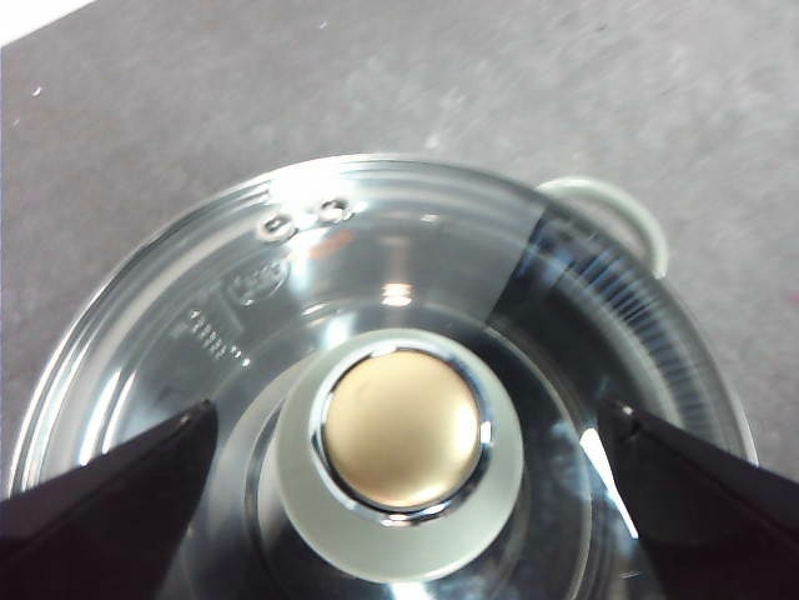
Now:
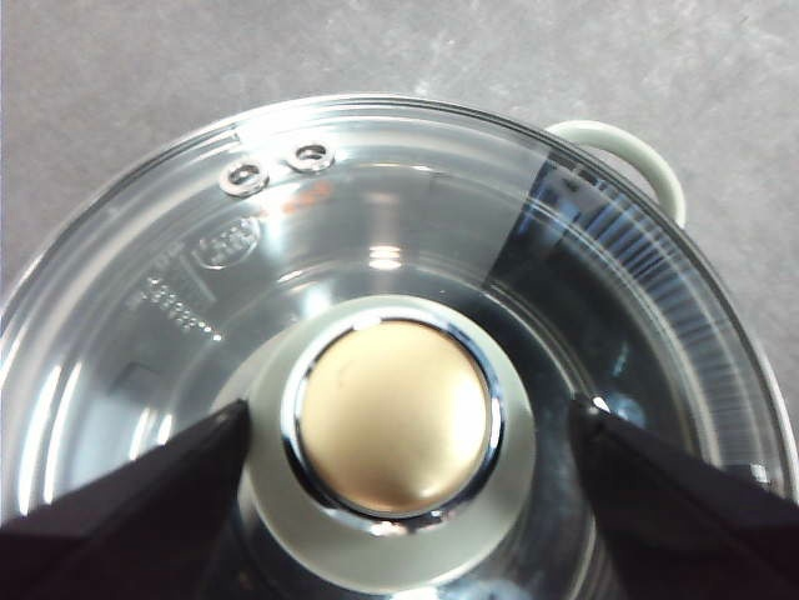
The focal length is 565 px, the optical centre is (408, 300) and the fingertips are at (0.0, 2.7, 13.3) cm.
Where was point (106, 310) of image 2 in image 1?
[154, 337]
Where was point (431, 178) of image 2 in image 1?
[439, 227]
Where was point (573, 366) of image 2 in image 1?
[569, 396]
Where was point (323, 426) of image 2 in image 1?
[345, 434]
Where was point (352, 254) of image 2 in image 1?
[369, 292]
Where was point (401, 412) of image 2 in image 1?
[408, 424]
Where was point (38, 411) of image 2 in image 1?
[92, 424]
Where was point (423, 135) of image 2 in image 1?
[433, 190]
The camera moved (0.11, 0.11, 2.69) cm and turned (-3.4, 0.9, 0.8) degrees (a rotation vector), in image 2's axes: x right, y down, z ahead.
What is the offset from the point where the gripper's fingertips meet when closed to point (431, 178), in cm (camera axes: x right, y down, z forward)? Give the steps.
In image 1: (439, 227)
Lens distortion: small, but there's too little parallax to triangulate reliably
Estimated depth ~ 21.3 cm
Right of the camera = (x - centre x) * depth / focal length = (431 - 408) * 21.3 / 565 = 0.9 cm
Down from the camera = (y - centre y) * depth / focal length = (178 - 300) * 21.3 / 565 = -4.6 cm
Offset = (right, down, depth) - fingertips = (0.9, -4.6, 21.3) - (0.0, 2.7, 13.3) = (0.9, -7.3, 8.0) cm
Between the fingers? no
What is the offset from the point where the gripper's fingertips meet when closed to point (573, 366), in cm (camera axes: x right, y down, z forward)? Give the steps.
In image 1: (569, 396)
Lens distortion: small
Corrected for the turn = (569, 396) rotated by (3.4, -0.9, -0.8) degrees = (559, 359)
Shift in x = 559 - 573 = -14 px
Pixels from centre = 559 - 408 = 151 px
Depth = (focal length * move right - pixels from centre * move ahead) / shift = (565 * 0.11 - 151 * 2.69) / (-14) = (62.15 - 406.19) / (-14) = -344.04 / (-14) = 24.6 cm
Right of the camera = (x - centre x) * depth / focal length = (573 - 408) * 24.6 / 565 = 7.2 cm
Down from the camera = (y - centre y) * depth / focal length = (366 - 300) * 24.6 / 565 = 2.9 cm
Offset = (right, down, depth) - fingertips = (7.2, 2.9, 24.6) - (0.0, 2.7, 13.3) = (7.2, 0.2, 11.3) cm
Between the fingers? no
